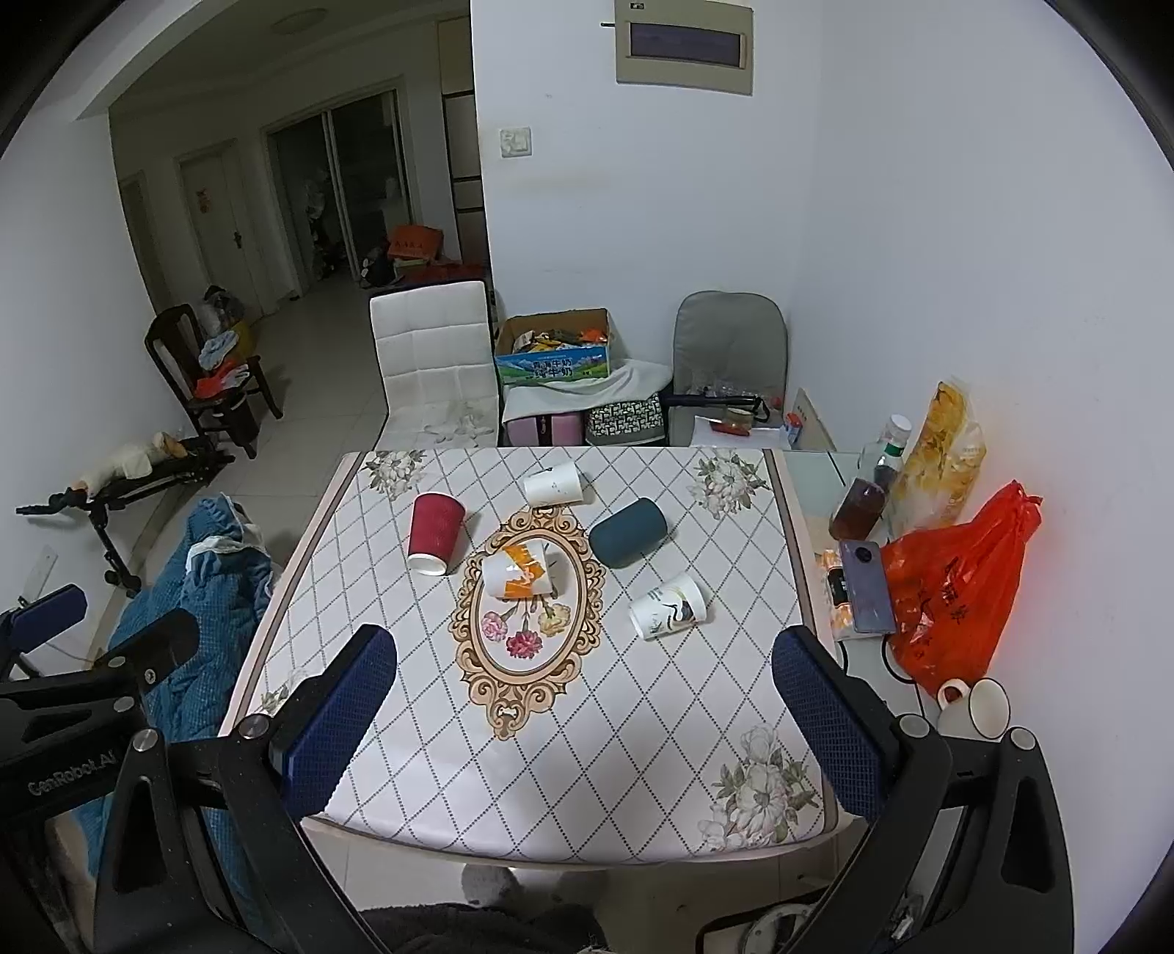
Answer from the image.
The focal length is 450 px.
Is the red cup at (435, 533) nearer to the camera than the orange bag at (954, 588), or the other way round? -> orange bag
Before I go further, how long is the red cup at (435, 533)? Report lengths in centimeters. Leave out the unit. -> 13.1
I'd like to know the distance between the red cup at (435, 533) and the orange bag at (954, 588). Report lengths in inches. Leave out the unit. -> 29.5
